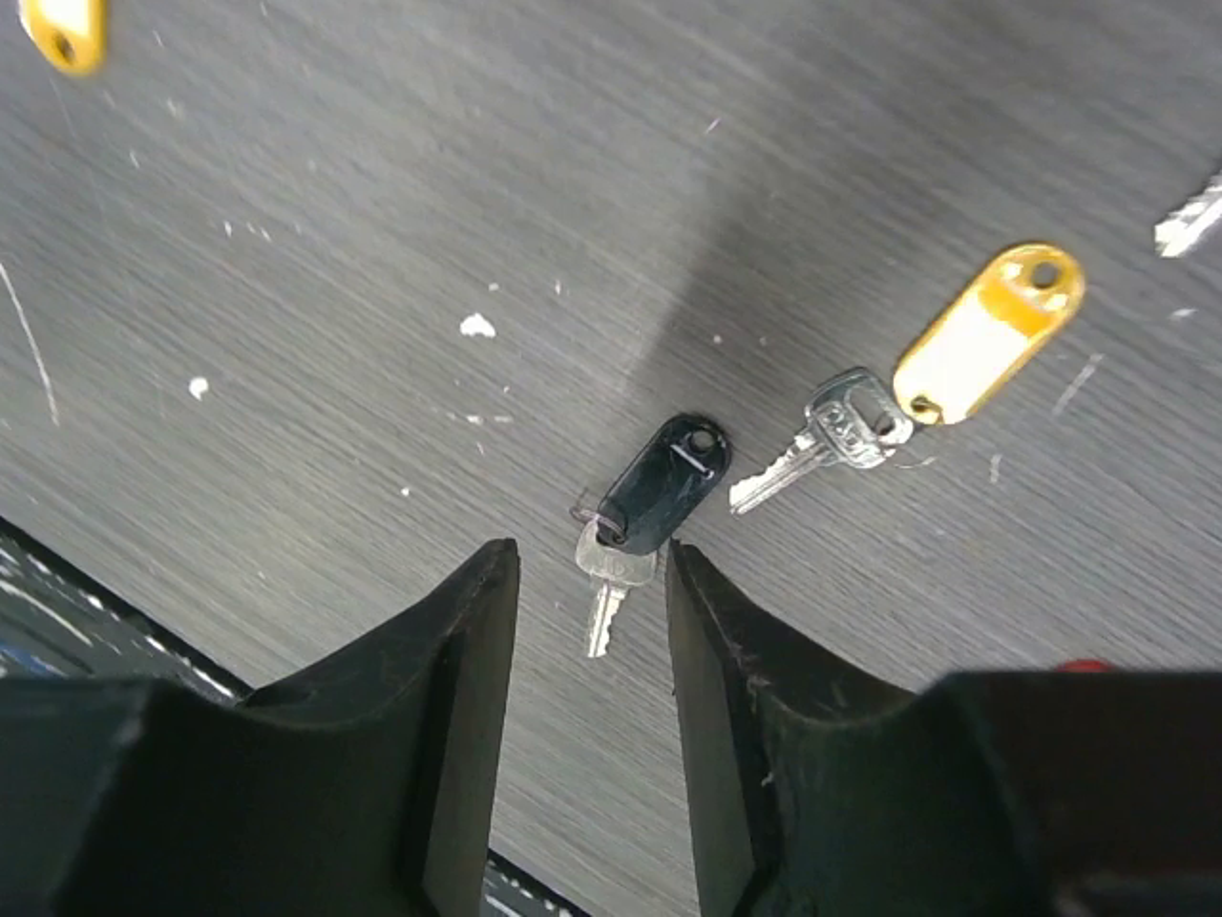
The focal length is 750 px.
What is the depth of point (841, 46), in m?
0.16
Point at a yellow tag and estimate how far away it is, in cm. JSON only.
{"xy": [1024, 297], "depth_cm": 16.9}
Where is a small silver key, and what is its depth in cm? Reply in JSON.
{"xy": [837, 434], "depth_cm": 19.5}
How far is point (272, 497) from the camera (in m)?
0.26
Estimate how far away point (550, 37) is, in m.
0.18
